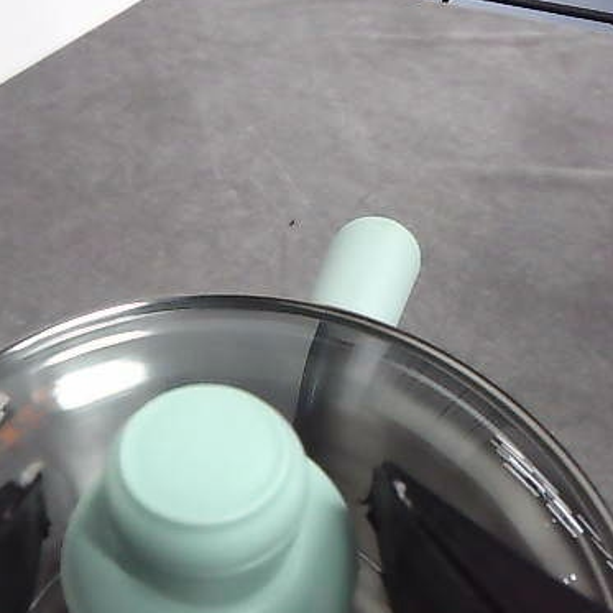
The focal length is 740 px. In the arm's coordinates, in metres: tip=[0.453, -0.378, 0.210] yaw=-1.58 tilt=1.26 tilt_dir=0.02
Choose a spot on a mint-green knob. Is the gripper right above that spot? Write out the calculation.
Mint-green knob: pixel (212, 559)
Spot straight below the gripper: (215, 490)
Error right in the picture ~ 0.000 m
Error up in the picture ~ -0.018 m
Picture right, in the arm's axes = (cos(yaw), sin(yaw)) = (cos(-1.58), sin(-1.58)) = (-0.009, -1.000)
Picture up, in the arm's axes = (-sin(yaw), cos(yaw)) = (1.000, -0.009)
Move = error right * picture right + error up * picture up = 0.000 * (-0.009, -1.000) + (-0.018) * (1.000, -0.009) = (-0.018, 0.000) m
Target = tip + move = (0.453, -0.378) + (-0.018, 0.000) = (0.435, -0.378) m
Length of the move = sqrt((-0.018)**2 + 0.000**2) = 0.018 m
Lined up (within 0.02 m)? 0.018 < 0.02, so yes
